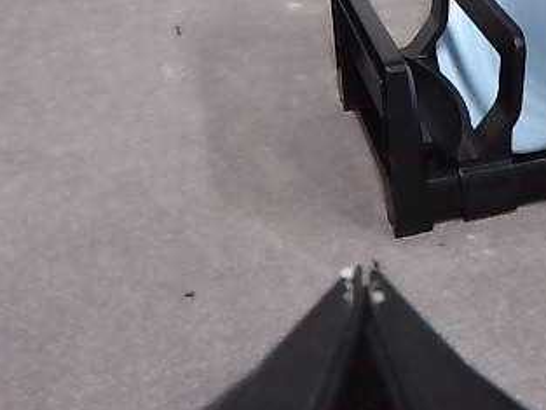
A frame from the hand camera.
> How far apart are the surface at x=384, y=119 and the surface at x=143, y=344 in real space, point to point? Reply in plain English.
It comes to 12 cm.
> Is the gap between the camera and the surface at x=384, y=119 smaller than 20 cm? True or false?
False
> Does the surface at x=363, y=229 fall at a range of less than 56 cm from the camera? True or false?
True
> Looking at this photo, what's the depth of the surface at x=143, y=344? Reply in plain English.
Looks like 29 cm.
> Tell me the distance between the surface at x=398, y=11 and the surface at x=306, y=280. Reply in plain English.
I'd say 24 cm.
> Depth of the surface at x=461, y=149 from the viewer? Reply in plain English.
Its depth is about 32 cm.
